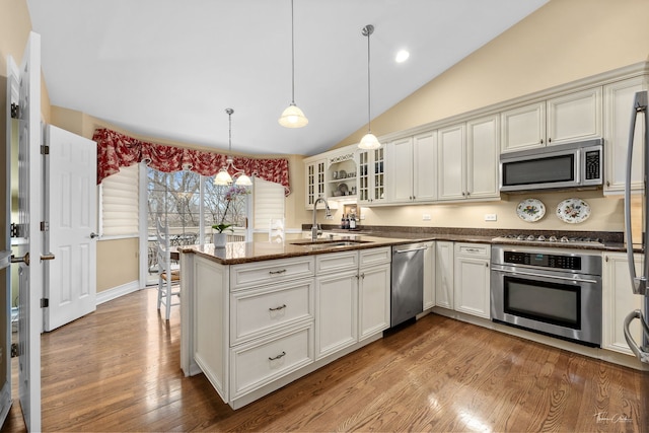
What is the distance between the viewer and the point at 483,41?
11.3ft

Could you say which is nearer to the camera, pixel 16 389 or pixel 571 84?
pixel 16 389

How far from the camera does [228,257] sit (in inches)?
65.6

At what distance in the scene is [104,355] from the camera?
2.30 m

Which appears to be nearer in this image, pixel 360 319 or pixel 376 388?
pixel 376 388

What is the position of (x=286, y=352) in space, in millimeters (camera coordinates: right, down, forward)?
(-249, 889, 1880)

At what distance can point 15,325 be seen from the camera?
2.55m

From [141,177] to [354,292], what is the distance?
3.72m

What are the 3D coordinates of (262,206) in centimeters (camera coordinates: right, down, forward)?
(-118, -19, 544)

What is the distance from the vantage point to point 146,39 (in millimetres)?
2633

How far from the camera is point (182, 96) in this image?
3.49m

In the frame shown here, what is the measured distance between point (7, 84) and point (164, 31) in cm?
139

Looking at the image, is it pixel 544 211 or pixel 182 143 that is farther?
pixel 182 143

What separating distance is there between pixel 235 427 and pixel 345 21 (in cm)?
346

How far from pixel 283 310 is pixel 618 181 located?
289 cm

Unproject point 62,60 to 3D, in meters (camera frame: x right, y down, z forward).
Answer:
(-2.50, -1.49, 2.74)

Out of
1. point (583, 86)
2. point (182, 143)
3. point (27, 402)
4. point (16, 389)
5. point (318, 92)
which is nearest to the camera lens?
point (27, 402)

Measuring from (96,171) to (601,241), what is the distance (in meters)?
5.43

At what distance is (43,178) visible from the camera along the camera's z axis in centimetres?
278

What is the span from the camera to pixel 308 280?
78.3 inches

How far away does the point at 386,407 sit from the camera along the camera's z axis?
1.72m

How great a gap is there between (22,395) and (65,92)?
3014 mm

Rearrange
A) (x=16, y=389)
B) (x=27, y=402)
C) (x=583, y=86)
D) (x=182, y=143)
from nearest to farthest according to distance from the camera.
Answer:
(x=27, y=402), (x=16, y=389), (x=583, y=86), (x=182, y=143)
